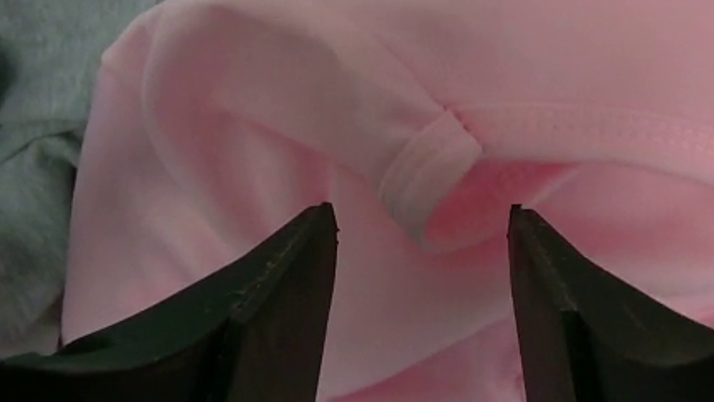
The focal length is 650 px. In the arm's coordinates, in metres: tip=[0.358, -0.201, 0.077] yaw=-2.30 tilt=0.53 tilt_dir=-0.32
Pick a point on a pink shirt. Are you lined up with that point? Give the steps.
Pink shirt: pixel (706, 62)
Where the gripper would land: (420, 219)
Offset right in the picture ≈ 0.062 m
Offset up in the picture ≈ 0.033 m
Picture right, in the arm's axes = (cos(yaw), sin(yaw)) = (cos(-2.30), sin(-2.30)) = (-0.666, -0.746)
Picture up, in the arm's axes = (-sin(yaw), cos(yaw)) = (0.746, -0.666)
Move = offset right * picture right + offset up * picture up = 0.062 * (-0.666, -0.746) + 0.033 * (0.746, -0.666) = (-0.017, -0.068) m
New position = tip + move = (0.358, -0.201) + (-0.017, -0.068) = (0.341, -0.269) m
Length of the move = sqrt((-0.017)^2 + (-0.068)^2) = 0.070 m
Lined up (within 0.02 m)? 0.070 >= 0.02, so no
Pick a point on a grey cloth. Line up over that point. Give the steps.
Grey cloth: pixel (20, 4)
Where the gripper would land: (420, 219)
Offset right in the picture ≈ -0.146 m
Offset up in the picture ≈ 0.034 m
Picture right, in the arm's axes = (cos(yaw), sin(yaw)) = (cos(-2.30), sin(-2.30)) = (-0.666, -0.746)
Picture up, in the arm's axes = (-sin(yaw), cos(yaw)) = (0.746, -0.666)
Move = offset right * picture right + offset up * picture up = -0.146 * (-0.666, -0.746) + 0.034 * (0.746, -0.666) = (0.123, 0.086) m
New position = tip + move = (0.358, -0.201) + (0.123, 0.086) = (0.481, -0.115) m
Length of the move = sqrt(0.123^2 + 0.086^2) = 0.150 m
Lined up to begin with (within 0.02 m)? 0.150 >= 0.02, so no
